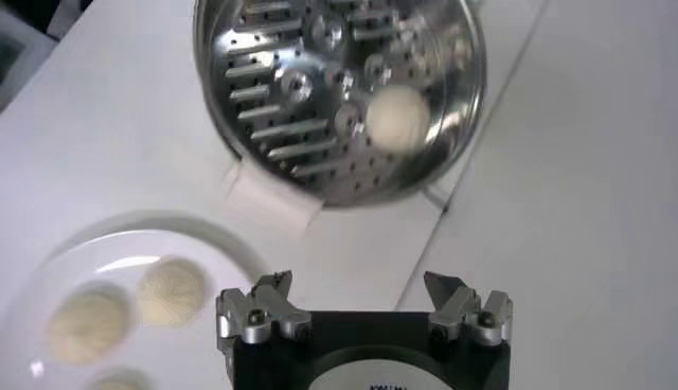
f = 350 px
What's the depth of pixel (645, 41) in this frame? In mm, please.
Roughly 746 mm from the viewpoint.
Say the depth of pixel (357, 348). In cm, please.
Somewhere near 13.4 cm.
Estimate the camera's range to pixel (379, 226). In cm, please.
It's 56.0 cm away.
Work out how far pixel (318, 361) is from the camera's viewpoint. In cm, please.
About 13.1 cm from the camera.
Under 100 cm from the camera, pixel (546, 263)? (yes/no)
Yes
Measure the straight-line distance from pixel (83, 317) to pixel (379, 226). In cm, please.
40.4 cm or so.
